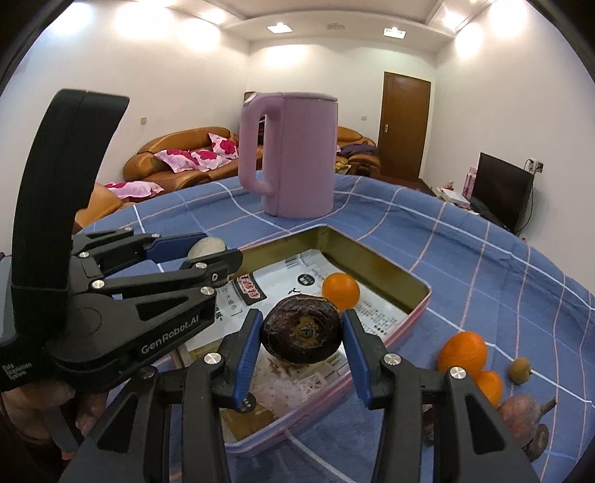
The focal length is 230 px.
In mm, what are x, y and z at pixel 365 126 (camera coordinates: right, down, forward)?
(1174, -2319, 3529)

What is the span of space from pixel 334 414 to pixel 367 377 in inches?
3.66

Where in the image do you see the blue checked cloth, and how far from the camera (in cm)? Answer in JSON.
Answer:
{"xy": [483, 260], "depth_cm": 26.3}

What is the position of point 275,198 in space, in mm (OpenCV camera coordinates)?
(-42, -96, 374)

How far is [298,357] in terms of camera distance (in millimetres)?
106

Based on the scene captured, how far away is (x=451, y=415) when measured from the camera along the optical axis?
45 millimetres

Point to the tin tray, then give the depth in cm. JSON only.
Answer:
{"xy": [376, 257], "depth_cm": 22.2}

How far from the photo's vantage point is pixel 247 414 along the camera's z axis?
12.5 centimetres

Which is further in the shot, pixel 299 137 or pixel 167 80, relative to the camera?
pixel 167 80

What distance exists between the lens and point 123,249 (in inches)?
4.63

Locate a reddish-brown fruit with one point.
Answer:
(519, 416)

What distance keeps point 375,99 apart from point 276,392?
4.420m

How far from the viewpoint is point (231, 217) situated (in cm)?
37.5

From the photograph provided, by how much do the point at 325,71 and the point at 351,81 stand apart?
20.47 inches

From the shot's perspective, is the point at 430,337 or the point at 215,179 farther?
the point at 215,179

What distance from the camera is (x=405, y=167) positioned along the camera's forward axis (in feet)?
12.302

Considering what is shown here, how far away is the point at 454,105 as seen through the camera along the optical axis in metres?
2.090

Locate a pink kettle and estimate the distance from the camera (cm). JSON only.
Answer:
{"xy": [294, 156], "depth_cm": 33.4}

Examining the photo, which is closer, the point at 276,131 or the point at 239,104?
the point at 276,131

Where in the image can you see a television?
(502, 191)

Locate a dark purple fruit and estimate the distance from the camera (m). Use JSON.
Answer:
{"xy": [302, 331], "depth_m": 0.107}

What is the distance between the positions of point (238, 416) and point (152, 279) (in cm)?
10.7

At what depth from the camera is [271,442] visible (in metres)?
0.099
